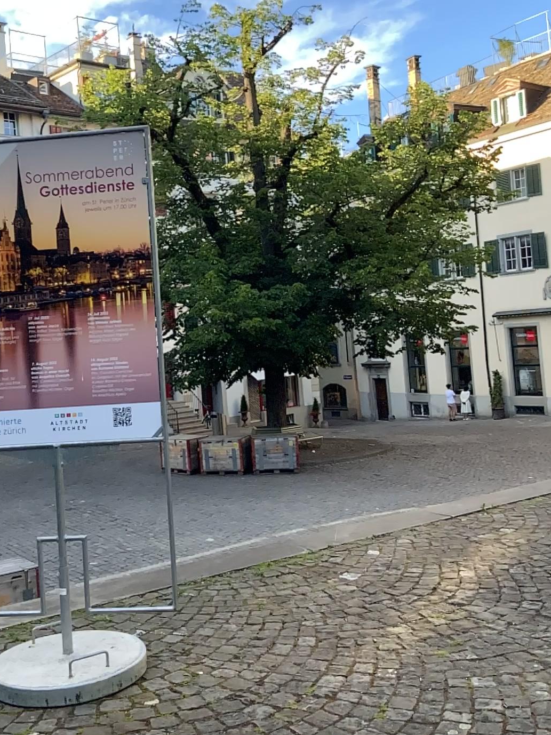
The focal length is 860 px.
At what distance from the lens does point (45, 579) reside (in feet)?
15.2

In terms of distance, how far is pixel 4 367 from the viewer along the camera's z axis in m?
3.59

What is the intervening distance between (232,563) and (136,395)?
5.55 feet

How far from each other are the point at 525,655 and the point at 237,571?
179 centimetres

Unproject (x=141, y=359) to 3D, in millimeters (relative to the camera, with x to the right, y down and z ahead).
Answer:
(-564, -34, 3576)

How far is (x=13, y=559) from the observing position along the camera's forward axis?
4961 millimetres

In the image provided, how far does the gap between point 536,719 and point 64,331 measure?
229cm

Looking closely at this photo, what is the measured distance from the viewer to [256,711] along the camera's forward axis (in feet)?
10.4

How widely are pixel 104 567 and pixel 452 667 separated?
2077mm

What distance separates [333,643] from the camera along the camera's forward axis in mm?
3784

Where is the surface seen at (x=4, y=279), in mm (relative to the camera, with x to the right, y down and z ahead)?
(-1144, -371, 3567)

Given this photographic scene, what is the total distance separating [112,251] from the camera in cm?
355

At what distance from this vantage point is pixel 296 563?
4.95 m

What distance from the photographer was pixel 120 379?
3592mm

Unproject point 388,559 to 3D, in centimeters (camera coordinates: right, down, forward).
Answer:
(64, 108, 497)

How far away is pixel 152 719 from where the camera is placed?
3137 mm
